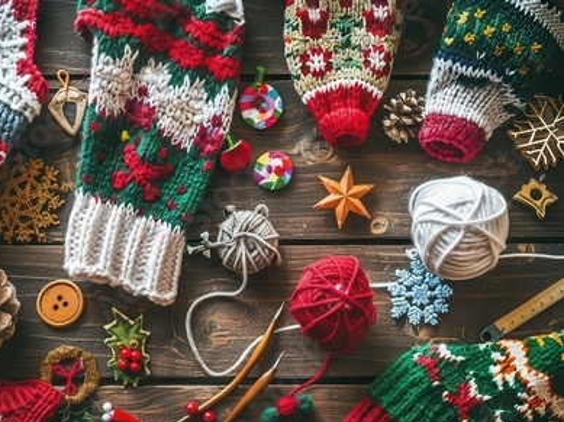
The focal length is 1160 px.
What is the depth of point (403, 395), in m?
0.756
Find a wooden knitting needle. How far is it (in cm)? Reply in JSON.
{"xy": [241, 371], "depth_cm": 76.7}
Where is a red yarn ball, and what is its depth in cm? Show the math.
Pixel: (334, 303)
Opposite edges: (331, 255), (338, 353)
Size in the image = √((338 − 331)² + (353 − 255)²) = 98 px
Actual size ≈ 6.1 cm
Distance from the camera = focal length × actual size ÷ size in the image = 1160 × 6.1 ÷ 98 = 72.2 cm
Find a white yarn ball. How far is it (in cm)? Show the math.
Pixel: (458, 226)
Opposite edges: (432, 180), (483, 273)
Size in the image = √((483 − 432)² + (273 − 180)²) = 106 px
Actual size ≈ 6.7 cm
Distance from the camera = focal length × actual size ÷ size in the image = 1160 × 6.7 ÷ 106 = 73.3 cm
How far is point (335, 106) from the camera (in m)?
0.775
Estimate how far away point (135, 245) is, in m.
0.768
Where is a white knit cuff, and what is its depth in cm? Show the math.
Pixel: (123, 250)
Opposite edges: (68, 222), (177, 276)
Size in the image = √((177 − 68)² + (276 − 222)²) = 122 px
Actual size ≈ 8.0 cm
Distance from the camera = focal length × actual size ÷ size in the image = 1160 × 8.0 ÷ 122 = 76.1 cm
